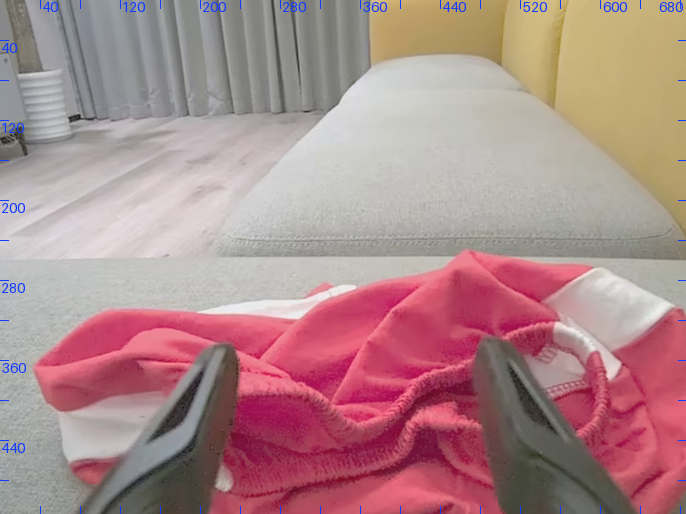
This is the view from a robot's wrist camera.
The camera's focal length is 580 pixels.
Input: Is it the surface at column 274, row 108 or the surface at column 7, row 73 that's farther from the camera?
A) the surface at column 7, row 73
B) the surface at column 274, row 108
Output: B
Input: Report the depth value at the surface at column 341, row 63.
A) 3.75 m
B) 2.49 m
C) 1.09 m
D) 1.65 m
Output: A
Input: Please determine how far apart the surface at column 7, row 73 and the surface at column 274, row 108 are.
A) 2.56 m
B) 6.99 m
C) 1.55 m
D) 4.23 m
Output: C
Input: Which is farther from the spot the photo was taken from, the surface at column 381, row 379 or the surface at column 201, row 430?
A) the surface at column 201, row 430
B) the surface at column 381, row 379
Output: B
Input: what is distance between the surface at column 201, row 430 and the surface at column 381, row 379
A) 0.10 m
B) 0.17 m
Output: B
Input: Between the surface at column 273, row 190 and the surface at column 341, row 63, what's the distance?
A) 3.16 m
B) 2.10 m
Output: A
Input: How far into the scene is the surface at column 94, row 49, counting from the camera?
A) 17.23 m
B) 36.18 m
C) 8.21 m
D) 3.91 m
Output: D
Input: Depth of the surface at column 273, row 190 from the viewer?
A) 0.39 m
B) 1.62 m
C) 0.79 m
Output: C
